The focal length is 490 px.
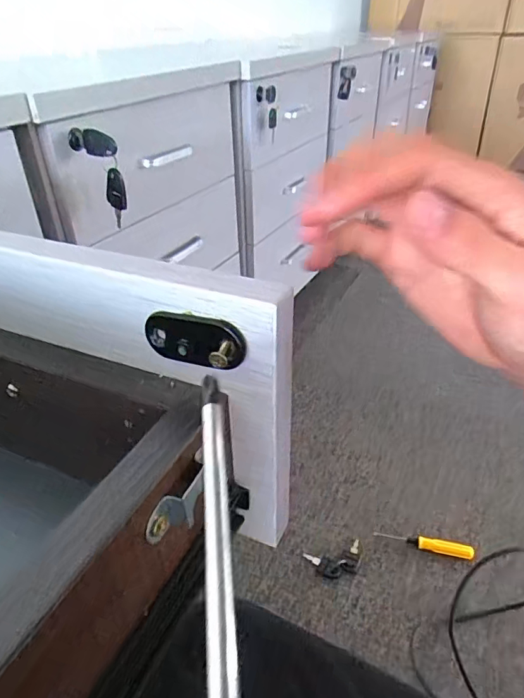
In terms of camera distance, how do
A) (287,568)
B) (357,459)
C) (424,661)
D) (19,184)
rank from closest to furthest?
1. (19,184)
2. (424,661)
3. (287,568)
4. (357,459)

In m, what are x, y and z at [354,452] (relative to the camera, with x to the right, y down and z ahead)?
(0.154, 0.172, 0.807)

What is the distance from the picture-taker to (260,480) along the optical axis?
0.698 ft

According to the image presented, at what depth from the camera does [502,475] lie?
762 millimetres

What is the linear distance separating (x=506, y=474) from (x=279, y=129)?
0.696m

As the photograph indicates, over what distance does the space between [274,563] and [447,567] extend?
22.5 centimetres

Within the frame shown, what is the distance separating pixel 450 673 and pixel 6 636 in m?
0.568

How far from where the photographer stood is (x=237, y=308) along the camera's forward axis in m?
0.166

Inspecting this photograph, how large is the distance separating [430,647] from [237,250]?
2.116 ft

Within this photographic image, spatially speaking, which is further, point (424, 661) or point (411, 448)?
point (411, 448)

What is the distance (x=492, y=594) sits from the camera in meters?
0.597

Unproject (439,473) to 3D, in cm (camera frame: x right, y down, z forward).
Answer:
(28.4, 19.9, 77.7)

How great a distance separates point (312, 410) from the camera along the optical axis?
87.5cm

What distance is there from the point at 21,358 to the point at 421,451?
72.6cm

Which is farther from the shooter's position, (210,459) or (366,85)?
(366,85)

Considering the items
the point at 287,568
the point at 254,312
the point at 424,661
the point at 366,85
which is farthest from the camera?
the point at 366,85

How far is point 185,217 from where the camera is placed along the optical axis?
78.6 centimetres

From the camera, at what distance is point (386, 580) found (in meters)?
0.615

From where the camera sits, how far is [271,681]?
12.32 inches

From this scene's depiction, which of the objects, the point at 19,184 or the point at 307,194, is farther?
the point at 307,194

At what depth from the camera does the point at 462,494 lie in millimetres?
741

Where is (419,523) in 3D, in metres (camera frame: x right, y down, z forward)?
(0.225, 0.248, 0.691)

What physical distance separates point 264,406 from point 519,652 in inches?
22.14
